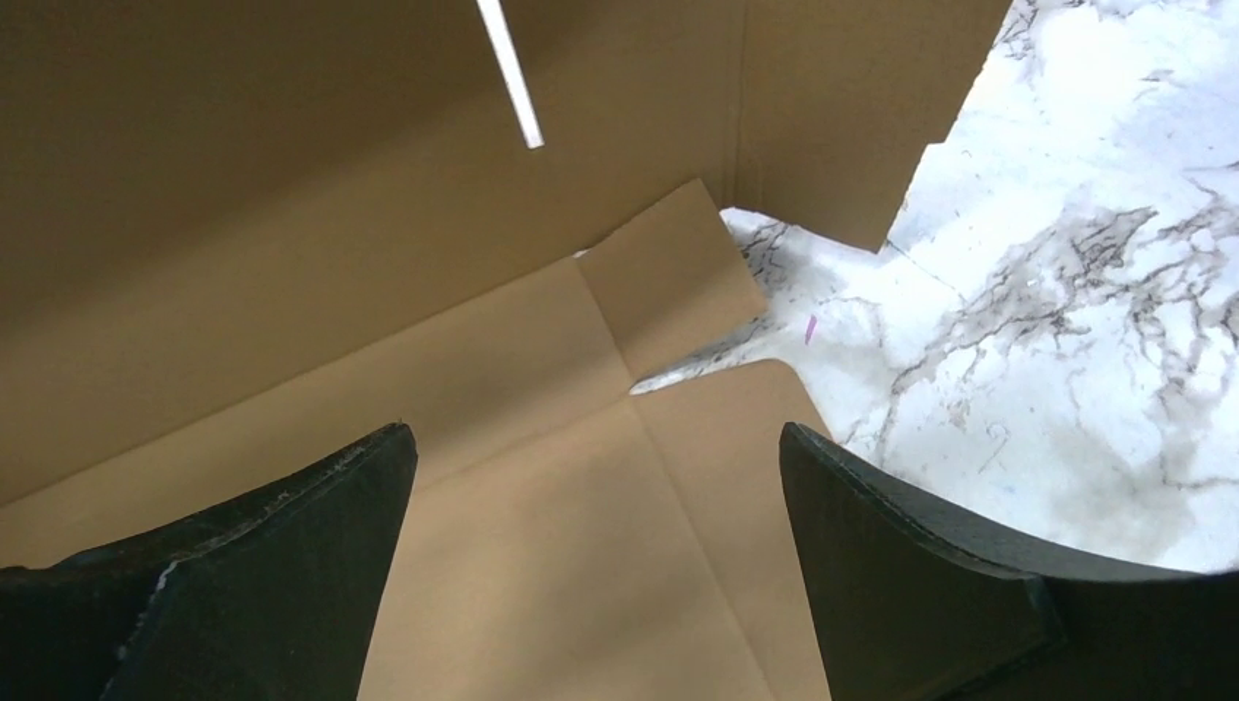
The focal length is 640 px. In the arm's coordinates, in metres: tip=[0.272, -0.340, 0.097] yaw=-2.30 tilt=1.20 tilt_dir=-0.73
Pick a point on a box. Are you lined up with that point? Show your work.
Box: at (294, 230)
Where the gripper would land if lowered straight down: (607, 485)
Error right in the image ≈ -0.087 m
Error up in the image ≈ 0.063 m
Image right, in the arm's axes = (cos(yaw), sin(yaw)) = (cos(-2.30), sin(-2.30)) = (-0.666, -0.746)
Image up, in the arm's axes = (-sin(yaw), cos(yaw)) = (0.746, -0.666)
Move = error right × image right + error up × image up = -0.087 × (-0.666, -0.746) + 0.063 × (0.746, -0.666) = (0.105, 0.023) m
Goal = tip + move = (0.272, -0.340) + (0.105, 0.023) = (0.377, -0.317) m
Length of the move = √(0.105² + 0.023²) = 0.107 m
Lined up (within 0.02 m)? 0.107 ≥ 0.02, so no
